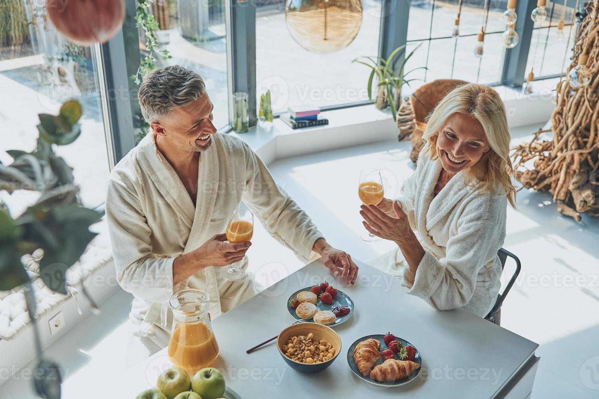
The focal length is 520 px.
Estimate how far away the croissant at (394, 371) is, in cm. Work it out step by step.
Endpoints: (373, 368), (418, 368)
Real size ≈ 11.8 cm
Apparent size = 418 - 373 = 45 px
Depth = focal length · real size / apparent size = 520 · 11.8 / 45 = 136.4 cm
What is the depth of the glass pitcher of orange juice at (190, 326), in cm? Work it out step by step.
Endpoints: (192, 288), (192, 374)
Real size ≈ 21.7 cm
Apparent size = 374 - 288 = 86 px
Depth = focal length · real size / apparent size = 520 · 21.7 / 86 = 131.2 cm
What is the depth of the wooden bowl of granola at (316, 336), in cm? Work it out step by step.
Endpoints: (277, 346), (341, 346)
Real size ≈ 17.5 cm
Apparent size = 341 - 277 = 64 px
Depth = focal length · real size / apparent size = 520 · 17.5 / 64 = 142.2 cm
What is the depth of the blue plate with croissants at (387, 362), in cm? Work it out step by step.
Endpoints: (347, 360), (421, 360)
Real size ≈ 19.7 cm
Apparent size = 421 - 347 = 74 px
Depth = focal length · real size / apparent size = 520 · 19.7 / 74 = 138.4 cm
